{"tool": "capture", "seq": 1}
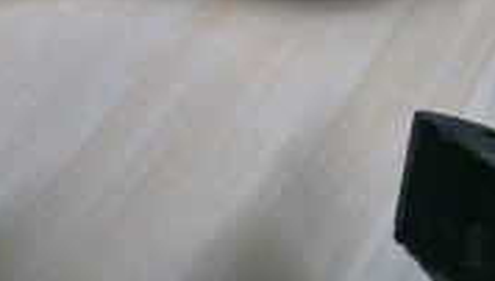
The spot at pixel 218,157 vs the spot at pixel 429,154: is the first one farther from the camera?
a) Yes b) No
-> a
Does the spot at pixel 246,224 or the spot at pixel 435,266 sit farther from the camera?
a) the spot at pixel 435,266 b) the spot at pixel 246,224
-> b
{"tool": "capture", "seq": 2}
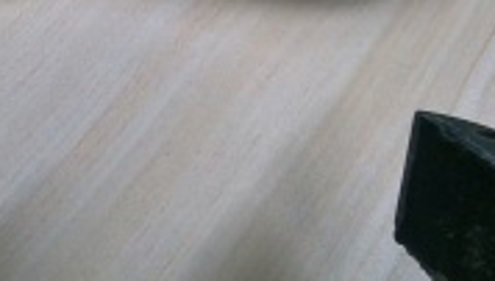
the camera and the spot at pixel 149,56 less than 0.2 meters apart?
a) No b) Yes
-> b
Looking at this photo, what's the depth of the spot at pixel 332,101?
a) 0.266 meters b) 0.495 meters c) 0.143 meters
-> c
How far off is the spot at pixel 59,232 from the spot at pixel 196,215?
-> 0.028 meters.
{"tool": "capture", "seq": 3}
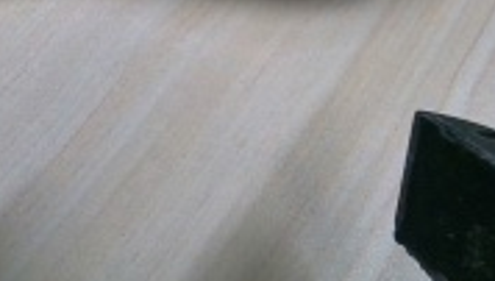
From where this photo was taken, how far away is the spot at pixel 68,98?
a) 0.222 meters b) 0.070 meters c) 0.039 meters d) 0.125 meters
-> d
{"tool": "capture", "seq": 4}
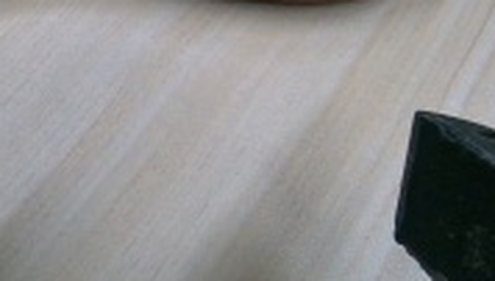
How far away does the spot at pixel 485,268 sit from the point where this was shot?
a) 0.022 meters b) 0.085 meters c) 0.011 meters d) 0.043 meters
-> b
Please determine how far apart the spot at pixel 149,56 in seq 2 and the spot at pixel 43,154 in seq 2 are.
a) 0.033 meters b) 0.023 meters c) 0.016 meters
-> a
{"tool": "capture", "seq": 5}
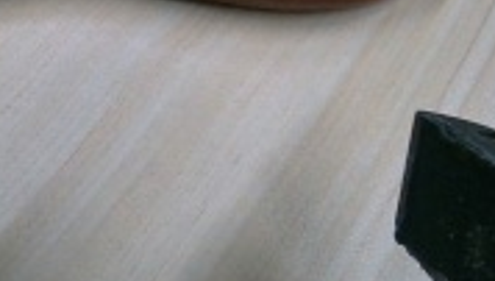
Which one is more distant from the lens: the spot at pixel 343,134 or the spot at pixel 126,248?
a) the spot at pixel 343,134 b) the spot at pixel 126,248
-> a
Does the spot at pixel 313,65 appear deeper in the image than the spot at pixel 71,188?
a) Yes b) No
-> a
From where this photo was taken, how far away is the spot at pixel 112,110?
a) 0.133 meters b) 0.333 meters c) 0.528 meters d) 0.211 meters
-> a
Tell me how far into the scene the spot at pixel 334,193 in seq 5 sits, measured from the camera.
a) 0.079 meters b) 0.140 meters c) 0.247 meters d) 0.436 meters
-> b
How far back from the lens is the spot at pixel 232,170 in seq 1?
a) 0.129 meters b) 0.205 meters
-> a
